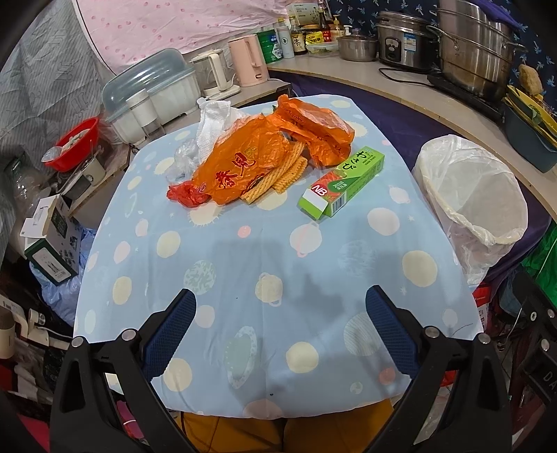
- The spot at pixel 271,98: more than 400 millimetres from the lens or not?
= yep
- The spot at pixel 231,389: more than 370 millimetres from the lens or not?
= nope
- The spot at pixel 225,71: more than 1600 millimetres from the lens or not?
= nope
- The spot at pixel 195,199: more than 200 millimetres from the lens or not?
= yep
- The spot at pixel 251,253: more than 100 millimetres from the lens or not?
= yep
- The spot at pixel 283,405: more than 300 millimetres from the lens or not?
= nope
